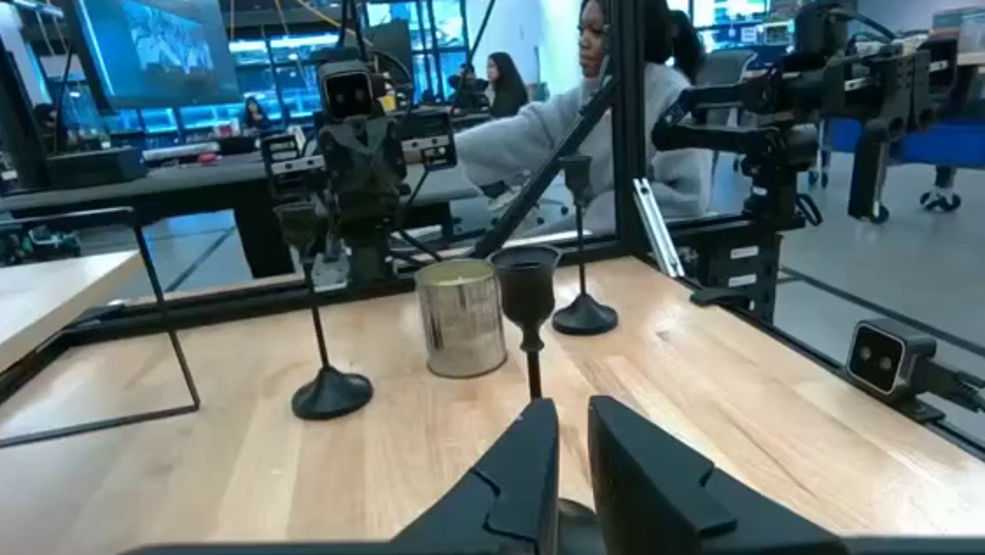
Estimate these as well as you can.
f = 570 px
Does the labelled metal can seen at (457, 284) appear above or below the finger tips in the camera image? above
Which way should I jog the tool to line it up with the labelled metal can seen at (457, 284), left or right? left
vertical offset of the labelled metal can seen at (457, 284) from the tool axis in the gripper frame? down by 81 mm
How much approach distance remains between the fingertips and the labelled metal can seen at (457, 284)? ~362 mm
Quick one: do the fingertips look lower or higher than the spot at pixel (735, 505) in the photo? higher
